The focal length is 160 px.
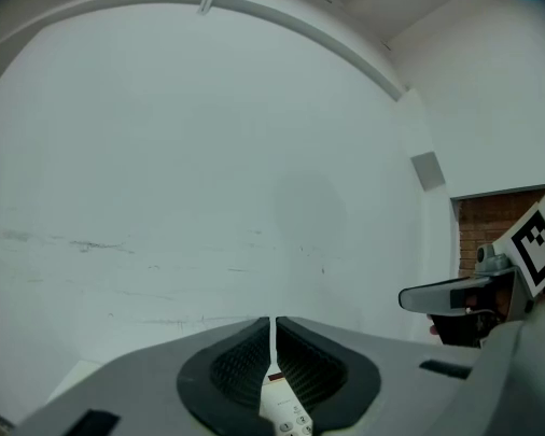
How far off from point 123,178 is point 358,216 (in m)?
0.654

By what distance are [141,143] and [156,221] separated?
18.9 centimetres

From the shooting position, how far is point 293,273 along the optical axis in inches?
15.58

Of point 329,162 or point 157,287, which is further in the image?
point 329,162

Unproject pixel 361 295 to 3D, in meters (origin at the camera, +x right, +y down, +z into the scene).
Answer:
(0.305, 0.256, 0.474)

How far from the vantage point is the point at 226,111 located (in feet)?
1.278

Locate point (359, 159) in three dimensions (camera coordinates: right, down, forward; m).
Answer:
(0.317, -0.220, 0.555)

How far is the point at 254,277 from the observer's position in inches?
14.10

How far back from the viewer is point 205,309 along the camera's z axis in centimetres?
30.5

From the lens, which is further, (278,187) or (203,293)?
(278,187)

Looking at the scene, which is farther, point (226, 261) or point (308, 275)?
point (308, 275)

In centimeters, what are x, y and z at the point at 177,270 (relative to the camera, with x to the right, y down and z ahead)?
(-20.0, 10.7, 29.7)

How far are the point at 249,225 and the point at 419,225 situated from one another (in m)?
0.887

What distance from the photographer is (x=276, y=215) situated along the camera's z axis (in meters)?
0.400

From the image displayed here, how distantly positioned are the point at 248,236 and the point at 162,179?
0.230 meters

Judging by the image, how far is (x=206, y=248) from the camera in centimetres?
32.8

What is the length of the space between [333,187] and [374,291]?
399mm

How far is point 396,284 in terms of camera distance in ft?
1.812

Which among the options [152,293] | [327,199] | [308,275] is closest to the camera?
[152,293]

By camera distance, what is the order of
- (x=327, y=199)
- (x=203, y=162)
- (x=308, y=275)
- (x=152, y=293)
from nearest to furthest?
(x=152, y=293) → (x=203, y=162) → (x=308, y=275) → (x=327, y=199)

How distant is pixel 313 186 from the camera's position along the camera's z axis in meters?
0.457

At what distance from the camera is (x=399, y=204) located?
24.52 inches

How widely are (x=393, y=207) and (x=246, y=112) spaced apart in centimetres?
65.1
